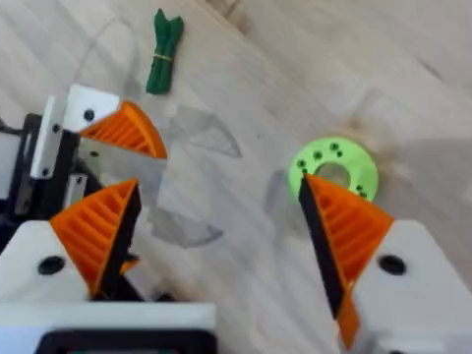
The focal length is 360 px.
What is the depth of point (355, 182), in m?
0.364
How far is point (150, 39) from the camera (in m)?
0.474
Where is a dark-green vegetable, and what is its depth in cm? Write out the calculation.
Position in the image: (164, 49)
Opposite edges: (160, 94), (169, 20)
Size in the image = √((169 − 160)² + (94 − 20)²) = 75 px
True size ≈ 8.9 cm
Distance from the camera = focal length × true size / size in the image = 360 × 8.9 / 75 = 42.7 cm
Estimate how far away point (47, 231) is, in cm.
16.5
